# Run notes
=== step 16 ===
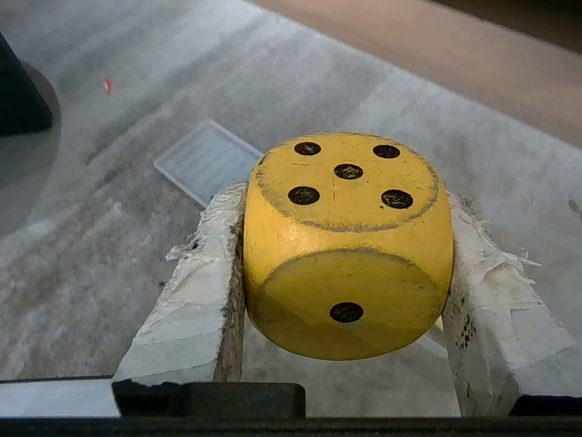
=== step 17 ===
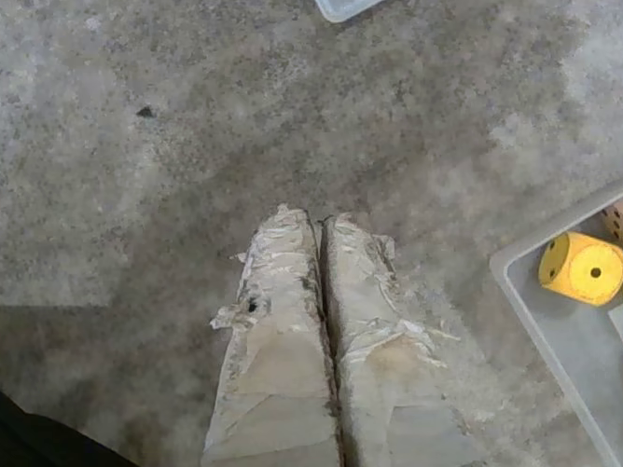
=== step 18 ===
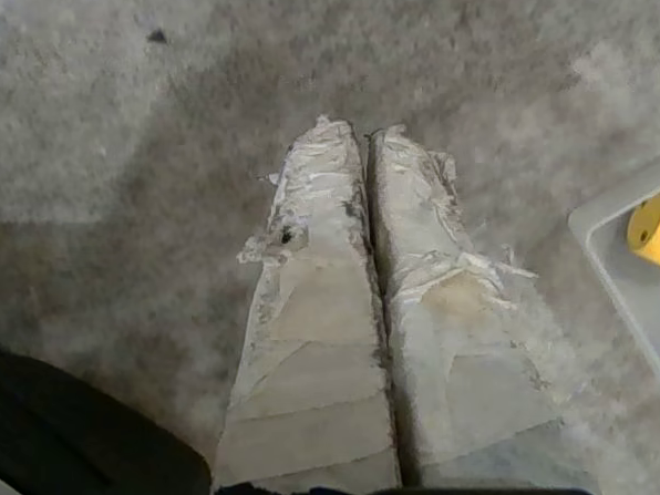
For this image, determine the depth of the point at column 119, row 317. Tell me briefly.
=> Approximately 55.7 cm.
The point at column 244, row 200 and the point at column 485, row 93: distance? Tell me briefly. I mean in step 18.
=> Around 19.3 cm.
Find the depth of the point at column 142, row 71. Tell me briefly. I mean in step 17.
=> The point at column 142, row 71 sits about 52.3 cm away.
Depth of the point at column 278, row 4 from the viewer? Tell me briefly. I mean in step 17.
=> I'd estimate 52.3 cm.
